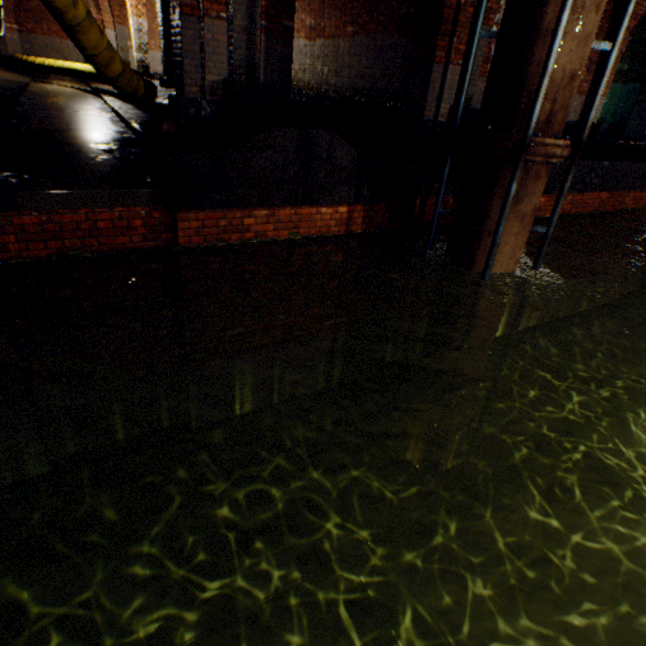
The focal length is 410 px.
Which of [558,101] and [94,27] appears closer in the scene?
[558,101]

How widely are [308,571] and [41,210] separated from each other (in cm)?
553

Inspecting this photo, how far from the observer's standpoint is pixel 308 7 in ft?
41.2

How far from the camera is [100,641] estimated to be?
499cm

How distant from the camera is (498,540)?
664 cm

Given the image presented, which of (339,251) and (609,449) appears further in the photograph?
(609,449)

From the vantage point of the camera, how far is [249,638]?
205 inches

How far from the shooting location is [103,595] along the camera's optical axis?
5.31 metres

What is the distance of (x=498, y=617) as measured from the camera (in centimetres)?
576

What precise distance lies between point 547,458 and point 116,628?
745cm

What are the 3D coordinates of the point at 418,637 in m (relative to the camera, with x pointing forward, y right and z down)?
(5.34, 1.21, 3.90)

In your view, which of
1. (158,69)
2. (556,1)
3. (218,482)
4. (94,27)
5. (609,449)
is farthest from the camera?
(158,69)

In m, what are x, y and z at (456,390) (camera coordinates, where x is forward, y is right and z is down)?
(6.40, 2.11, 1.03)

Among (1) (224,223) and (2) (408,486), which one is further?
(2) (408,486)

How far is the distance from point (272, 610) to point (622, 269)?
12.7 m

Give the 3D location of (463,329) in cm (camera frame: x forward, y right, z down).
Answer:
(585, 204, 7)

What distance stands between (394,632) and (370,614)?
13.6 inches

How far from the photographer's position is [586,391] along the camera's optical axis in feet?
31.9

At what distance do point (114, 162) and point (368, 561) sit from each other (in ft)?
20.9

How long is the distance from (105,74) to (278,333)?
4.55 metres

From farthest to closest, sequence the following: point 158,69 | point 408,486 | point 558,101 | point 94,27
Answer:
point 158,69 → point 408,486 → point 94,27 → point 558,101

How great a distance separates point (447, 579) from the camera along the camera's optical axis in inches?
240

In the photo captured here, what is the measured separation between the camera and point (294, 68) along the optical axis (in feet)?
46.8
